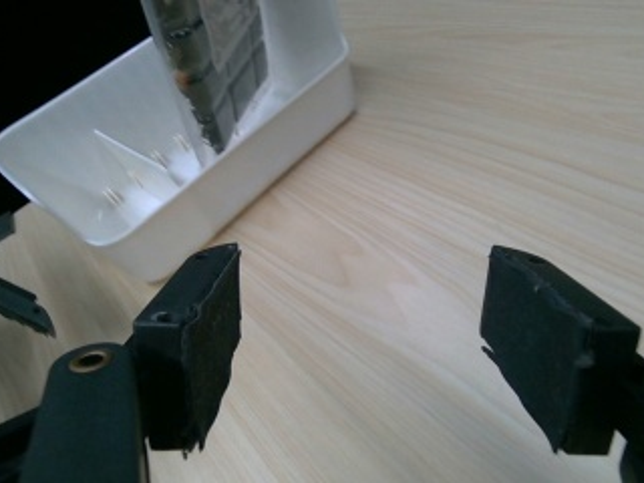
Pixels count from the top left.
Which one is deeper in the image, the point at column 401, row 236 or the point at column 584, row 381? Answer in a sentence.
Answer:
The point at column 401, row 236 is the more distant one.
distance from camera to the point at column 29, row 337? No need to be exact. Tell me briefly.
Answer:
Looks like 12 inches.
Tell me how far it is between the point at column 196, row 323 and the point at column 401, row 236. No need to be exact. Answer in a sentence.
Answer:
They're about 7 inches apart.
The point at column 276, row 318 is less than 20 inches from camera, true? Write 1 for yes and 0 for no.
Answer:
1
